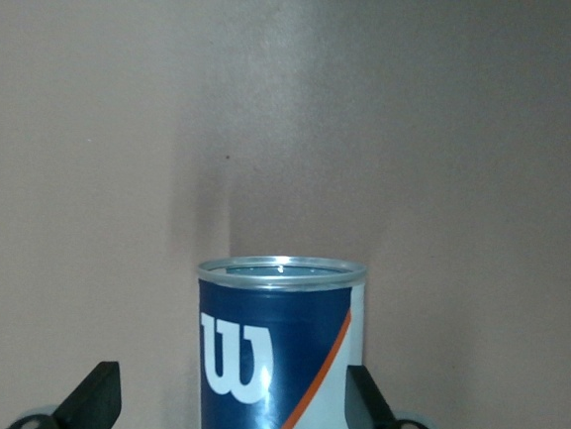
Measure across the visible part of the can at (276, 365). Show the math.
Physical span ≈ 6.0 cm
Edges: (201, 365), (347, 365)
Apparent span = 347 - 201 = 146 px
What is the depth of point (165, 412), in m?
0.228
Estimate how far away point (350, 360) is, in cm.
15.2
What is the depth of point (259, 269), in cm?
20.6
